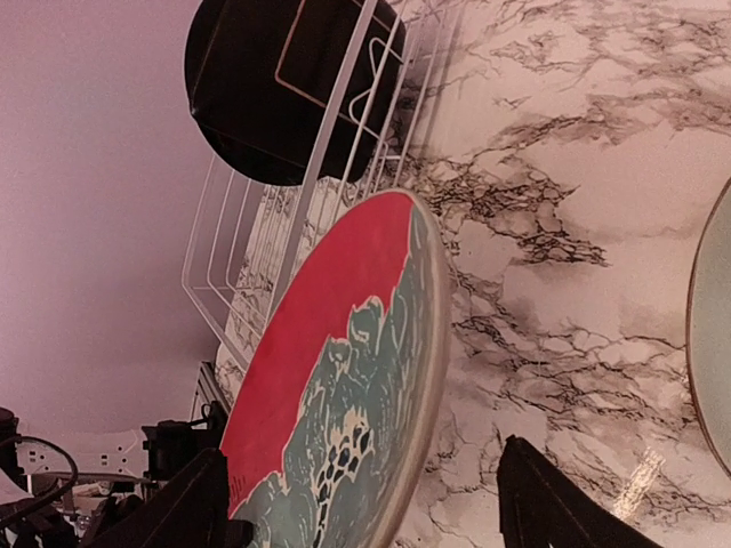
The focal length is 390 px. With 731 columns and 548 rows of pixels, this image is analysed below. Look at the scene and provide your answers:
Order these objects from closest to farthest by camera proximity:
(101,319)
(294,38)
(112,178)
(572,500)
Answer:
(572,500), (294,38), (112,178), (101,319)

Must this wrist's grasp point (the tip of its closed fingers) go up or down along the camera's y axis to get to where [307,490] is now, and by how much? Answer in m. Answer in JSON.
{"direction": "down", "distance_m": 0.036}

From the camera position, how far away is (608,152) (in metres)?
0.215

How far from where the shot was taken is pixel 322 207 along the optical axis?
479mm

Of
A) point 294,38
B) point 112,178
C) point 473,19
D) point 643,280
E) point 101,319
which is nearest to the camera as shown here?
point 643,280

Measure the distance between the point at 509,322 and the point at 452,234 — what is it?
0.296 feet

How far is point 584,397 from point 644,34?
0.255 metres

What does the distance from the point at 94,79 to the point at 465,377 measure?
67.2 centimetres

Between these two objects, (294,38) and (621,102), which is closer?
(621,102)

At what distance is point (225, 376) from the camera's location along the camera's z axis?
639 millimetres

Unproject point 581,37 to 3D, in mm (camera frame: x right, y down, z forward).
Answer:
(177, -182, 235)

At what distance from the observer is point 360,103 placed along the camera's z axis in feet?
1.031

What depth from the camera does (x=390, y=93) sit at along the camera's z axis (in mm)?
336

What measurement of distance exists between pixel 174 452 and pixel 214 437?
0.256ft

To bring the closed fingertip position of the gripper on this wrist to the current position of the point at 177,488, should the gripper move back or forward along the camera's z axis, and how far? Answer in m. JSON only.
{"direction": "back", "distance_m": 0.022}

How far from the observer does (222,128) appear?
262 mm

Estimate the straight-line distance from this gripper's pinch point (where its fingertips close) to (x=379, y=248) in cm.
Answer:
9.0

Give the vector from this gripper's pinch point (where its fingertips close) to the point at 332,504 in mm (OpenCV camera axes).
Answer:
(-9, 28, 25)

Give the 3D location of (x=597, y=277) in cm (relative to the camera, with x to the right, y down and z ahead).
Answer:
(15.1, 0.4, 21.3)

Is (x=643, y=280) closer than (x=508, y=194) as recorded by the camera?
Yes

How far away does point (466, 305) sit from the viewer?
290 mm

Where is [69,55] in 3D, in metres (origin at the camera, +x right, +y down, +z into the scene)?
(-0.461, -0.347, 0.450)

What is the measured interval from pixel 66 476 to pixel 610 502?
0.591 meters

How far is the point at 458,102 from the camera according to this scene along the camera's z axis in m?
0.330

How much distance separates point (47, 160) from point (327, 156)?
508 mm

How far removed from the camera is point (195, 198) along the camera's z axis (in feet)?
2.128

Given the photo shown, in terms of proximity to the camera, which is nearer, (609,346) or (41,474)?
(609,346)
